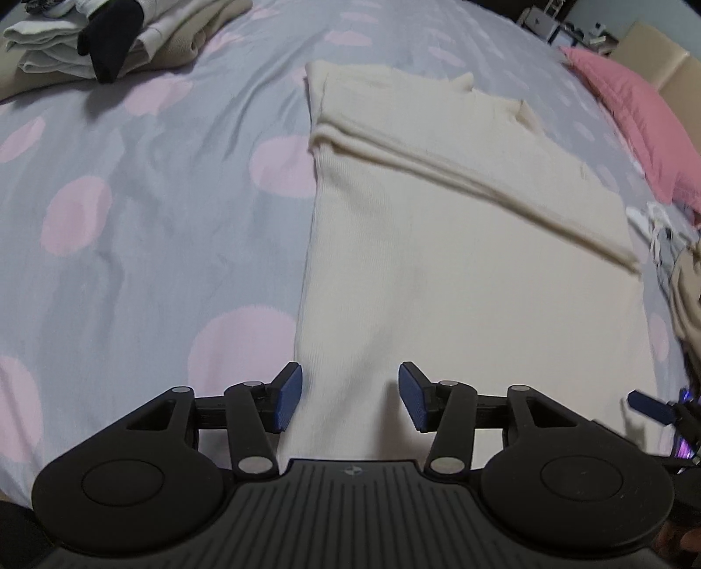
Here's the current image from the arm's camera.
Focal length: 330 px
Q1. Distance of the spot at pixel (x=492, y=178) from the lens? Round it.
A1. 27 cm

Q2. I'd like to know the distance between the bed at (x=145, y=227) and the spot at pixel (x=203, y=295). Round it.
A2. 7 cm

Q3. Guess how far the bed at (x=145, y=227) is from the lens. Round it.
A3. 18 cm

